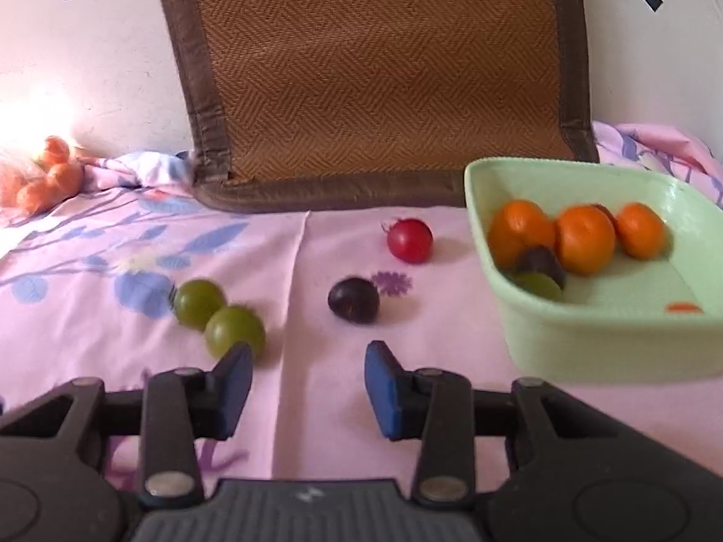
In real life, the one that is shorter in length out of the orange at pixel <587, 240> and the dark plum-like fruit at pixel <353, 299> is the dark plum-like fruit.
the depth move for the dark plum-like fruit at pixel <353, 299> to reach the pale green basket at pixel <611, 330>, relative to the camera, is closer
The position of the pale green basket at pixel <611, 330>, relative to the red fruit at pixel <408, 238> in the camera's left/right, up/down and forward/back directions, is 53 millimeters to the right, 35 millimeters down and 124 millimeters back.
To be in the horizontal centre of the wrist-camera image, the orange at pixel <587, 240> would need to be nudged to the left.
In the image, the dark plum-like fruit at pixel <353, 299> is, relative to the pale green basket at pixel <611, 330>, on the left.
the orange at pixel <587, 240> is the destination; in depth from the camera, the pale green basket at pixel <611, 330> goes farther
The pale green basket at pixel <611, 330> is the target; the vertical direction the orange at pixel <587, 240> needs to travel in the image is down.
